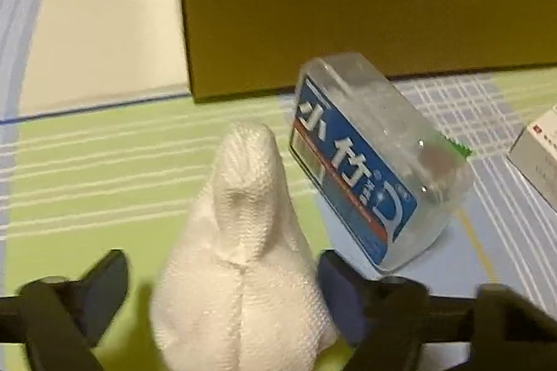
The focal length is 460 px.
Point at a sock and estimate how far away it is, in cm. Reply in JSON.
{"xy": [245, 249], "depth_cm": 12.2}
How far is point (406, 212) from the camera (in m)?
0.155
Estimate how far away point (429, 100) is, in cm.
24.5
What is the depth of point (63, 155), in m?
0.222
